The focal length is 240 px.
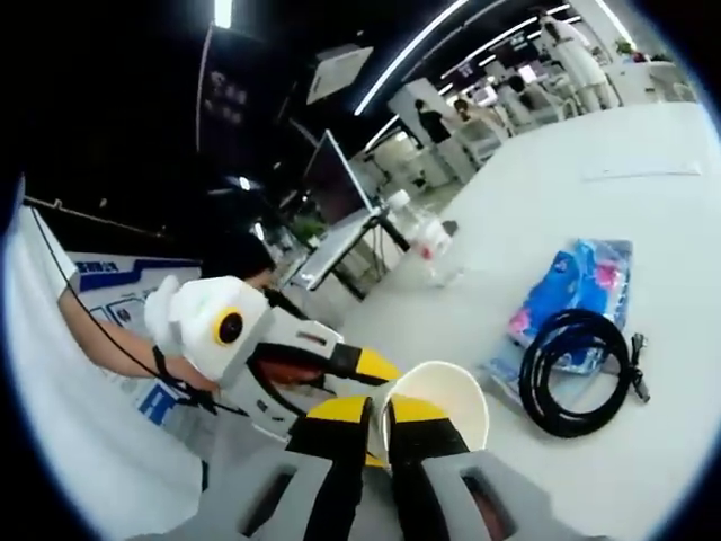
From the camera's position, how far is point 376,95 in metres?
3.737

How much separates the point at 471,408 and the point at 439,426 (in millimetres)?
45

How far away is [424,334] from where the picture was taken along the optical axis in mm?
353

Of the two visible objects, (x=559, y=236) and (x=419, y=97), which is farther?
(x=419, y=97)

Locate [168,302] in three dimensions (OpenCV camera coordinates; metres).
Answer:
(-0.140, 0.015, 0.120)

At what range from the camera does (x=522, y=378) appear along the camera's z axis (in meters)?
0.153

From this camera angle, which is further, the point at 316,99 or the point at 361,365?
the point at 316,99

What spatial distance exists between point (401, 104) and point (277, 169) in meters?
2.639

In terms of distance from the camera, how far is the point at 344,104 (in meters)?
3.652

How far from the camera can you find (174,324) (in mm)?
113

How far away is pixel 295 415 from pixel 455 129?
322.4 cm

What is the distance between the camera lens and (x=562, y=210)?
0.301 m

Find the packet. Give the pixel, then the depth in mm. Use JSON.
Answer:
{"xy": [575, 287], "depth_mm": 177}

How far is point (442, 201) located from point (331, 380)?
133.63 inches

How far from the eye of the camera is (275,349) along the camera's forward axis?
0.183 m

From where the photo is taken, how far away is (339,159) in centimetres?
52.3

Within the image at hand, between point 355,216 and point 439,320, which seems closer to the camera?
point 439,320

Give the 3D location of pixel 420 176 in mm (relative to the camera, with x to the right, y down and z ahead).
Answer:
(924, -1925, 4053)
